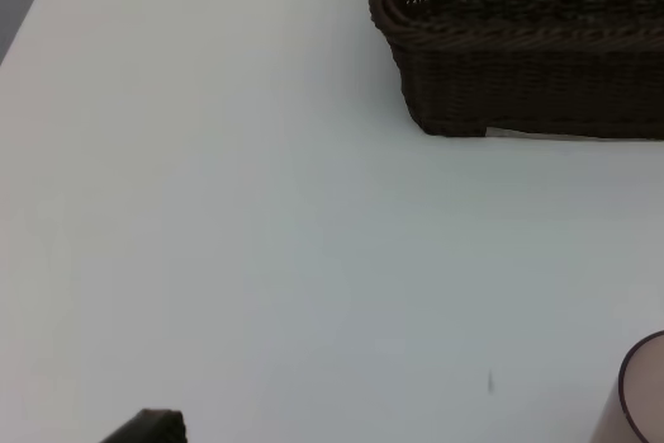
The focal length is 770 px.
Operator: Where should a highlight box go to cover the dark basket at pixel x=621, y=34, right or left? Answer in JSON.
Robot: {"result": "right"}
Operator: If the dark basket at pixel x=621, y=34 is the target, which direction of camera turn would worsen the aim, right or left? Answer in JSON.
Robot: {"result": "left"}
